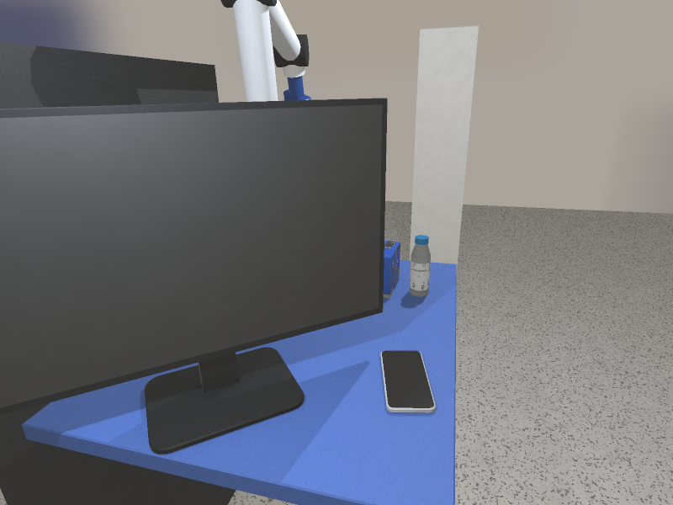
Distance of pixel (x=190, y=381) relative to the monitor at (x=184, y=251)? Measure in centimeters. 24.1 cm
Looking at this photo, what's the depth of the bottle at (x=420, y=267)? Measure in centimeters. 92.2 cm
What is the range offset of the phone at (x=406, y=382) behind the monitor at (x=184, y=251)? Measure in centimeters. 10.6 cm
